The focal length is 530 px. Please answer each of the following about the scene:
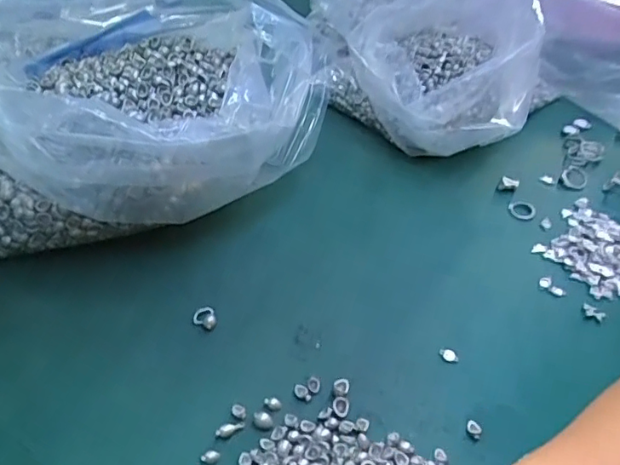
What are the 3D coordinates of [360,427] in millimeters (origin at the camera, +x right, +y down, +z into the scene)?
(31, 123, 347)

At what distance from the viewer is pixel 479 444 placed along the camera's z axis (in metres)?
0.344

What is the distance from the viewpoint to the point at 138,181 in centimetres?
38.6

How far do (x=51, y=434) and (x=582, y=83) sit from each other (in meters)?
0.608

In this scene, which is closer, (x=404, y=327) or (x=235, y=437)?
(x=235, y=437)

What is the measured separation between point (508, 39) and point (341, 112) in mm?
180

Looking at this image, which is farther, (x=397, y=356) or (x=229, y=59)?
(x=229, y=59)

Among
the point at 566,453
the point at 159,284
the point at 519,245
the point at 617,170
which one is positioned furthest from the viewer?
the point at 617,170

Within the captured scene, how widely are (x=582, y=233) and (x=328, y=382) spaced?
25.6 centimetres

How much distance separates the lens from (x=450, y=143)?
494mm

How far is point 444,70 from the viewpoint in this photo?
511mm

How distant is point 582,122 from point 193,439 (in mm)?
482

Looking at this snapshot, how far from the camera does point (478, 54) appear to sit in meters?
0.514

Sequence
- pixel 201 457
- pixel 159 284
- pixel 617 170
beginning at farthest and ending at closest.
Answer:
pixel 617 170 > pixel 159 284 > pixel 201 457

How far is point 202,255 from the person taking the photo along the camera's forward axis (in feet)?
1.429

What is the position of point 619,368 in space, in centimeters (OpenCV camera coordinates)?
(21.0, 9.2, 38.3)

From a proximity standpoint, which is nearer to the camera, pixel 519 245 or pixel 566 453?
pixel 566 453

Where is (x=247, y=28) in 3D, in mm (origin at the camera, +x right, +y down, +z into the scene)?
(-54, -175, 449)

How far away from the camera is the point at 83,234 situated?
16.38 inches

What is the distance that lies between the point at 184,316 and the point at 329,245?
136 mm

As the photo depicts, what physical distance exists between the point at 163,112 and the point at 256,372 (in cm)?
22.0

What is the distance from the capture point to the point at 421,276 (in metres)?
0.443

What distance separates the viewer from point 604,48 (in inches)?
22.36
